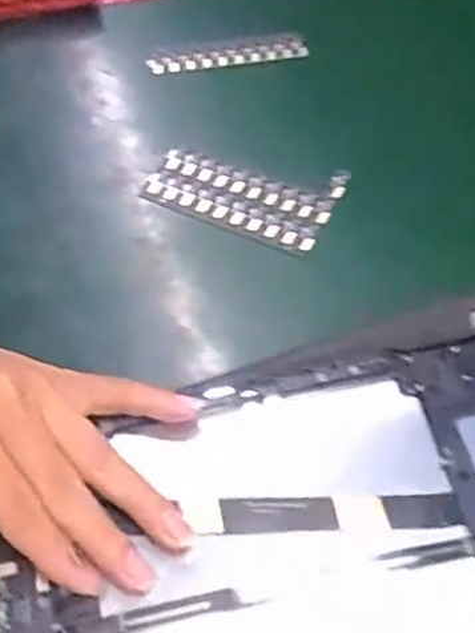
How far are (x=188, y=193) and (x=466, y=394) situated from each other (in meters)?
0.180

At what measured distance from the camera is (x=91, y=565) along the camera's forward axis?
0.286 m

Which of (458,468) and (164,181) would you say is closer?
(458,468)

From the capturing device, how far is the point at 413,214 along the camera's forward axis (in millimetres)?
615

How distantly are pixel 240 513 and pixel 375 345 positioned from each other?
98mm

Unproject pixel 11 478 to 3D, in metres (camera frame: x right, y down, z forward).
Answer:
(-0.081, 0.058, 0.276)

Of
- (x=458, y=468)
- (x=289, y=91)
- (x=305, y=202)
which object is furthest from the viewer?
(x=289, y=91)

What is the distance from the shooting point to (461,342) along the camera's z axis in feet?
1.108

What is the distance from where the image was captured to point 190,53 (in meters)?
0.470

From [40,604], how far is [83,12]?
1.223 ft

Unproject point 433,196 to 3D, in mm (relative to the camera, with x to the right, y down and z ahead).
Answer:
(154, -95, 599)

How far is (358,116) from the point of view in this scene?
23.12 inches

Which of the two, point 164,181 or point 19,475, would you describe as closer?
point 19,475

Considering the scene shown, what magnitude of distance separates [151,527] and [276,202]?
0.620 ft

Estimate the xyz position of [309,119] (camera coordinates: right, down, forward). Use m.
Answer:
(0.055, -0.151, 0.581)

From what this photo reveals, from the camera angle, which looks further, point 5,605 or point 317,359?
point 317,359

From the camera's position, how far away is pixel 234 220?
0.399 meters

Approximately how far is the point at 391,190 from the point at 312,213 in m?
0.233

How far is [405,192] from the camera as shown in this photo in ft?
1.998

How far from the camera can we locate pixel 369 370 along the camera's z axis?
334 millimetres

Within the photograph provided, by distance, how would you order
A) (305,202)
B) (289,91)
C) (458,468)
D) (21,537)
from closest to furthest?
(21,537) < (458,468) < (305,202) < (289,91)

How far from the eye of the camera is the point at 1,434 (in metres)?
0.277

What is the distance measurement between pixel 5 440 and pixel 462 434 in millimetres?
181
